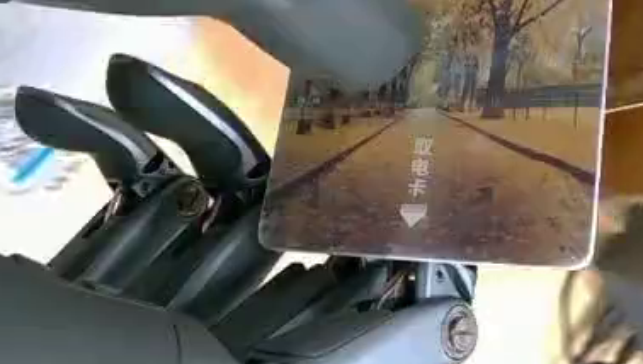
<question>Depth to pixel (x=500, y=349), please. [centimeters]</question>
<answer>42.7 centimeters.</answer>
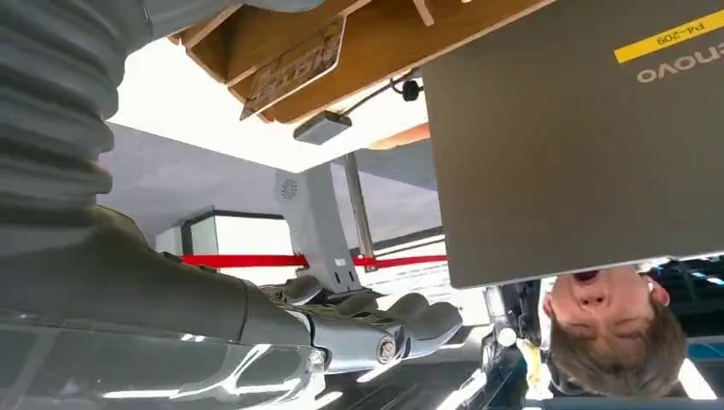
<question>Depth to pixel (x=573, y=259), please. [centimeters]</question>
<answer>23.0 centimeters.</answer>
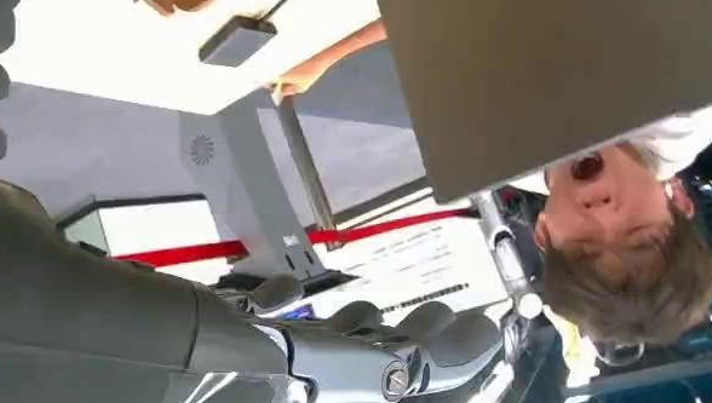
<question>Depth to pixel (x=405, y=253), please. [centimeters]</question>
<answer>670.5 centimeters.</answer>
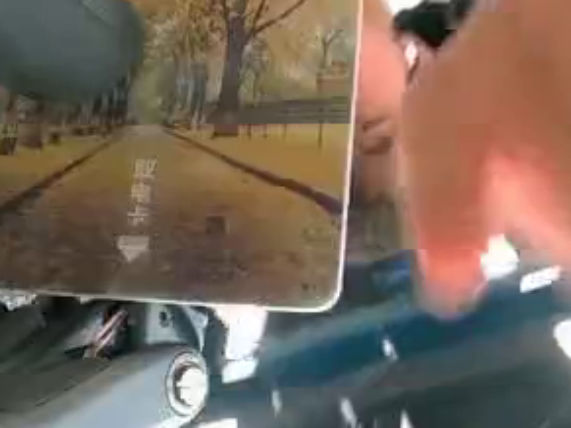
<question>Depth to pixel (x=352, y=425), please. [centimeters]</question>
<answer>226.9 centimeters.</answer>
